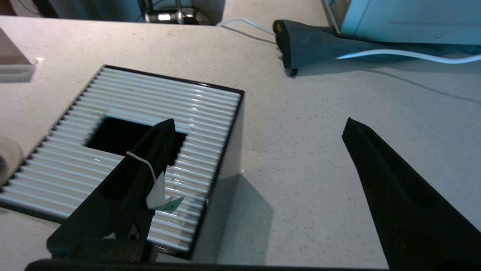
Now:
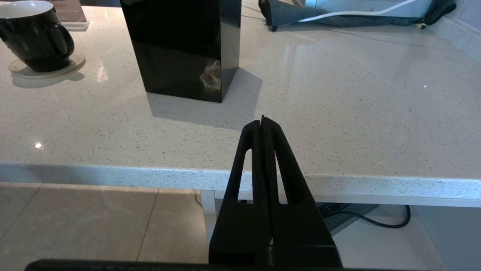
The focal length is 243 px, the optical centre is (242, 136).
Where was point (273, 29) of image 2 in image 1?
[292, 73]
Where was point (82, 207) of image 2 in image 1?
hidden
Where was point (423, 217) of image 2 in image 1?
out of view
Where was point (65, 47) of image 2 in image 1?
out of view
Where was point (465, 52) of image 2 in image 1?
out of view
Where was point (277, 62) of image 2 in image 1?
[296, 158]
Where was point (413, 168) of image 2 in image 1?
out of view
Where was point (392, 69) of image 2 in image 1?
[466, 173]
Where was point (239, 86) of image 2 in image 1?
[240, 227]
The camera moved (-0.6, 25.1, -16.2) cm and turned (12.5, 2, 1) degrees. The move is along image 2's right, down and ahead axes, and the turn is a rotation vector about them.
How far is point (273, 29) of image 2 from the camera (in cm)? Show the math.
In image 1: (292, 73)
Lens distortion: small
Without the rotation = (292, 73) rotated by (-12.5, -2, -1) degrees = (281, 127)
Disparity in y = 127 - 29 = 98 px
Pixels from centre = 127 - 136 = -9 px
Depth = (focal length * move down - pixels from centre * move ahead) / disparity = (243 * 25.1 - (-9) * (-16.2)) / 98 = (6099.3 - 145.8) / 98 = 5953.5 / 98 = 60.8 cm
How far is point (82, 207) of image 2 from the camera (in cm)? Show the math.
In image 1: hidden, so can't triangulate
Estimated depth ≈ 114.0 cm
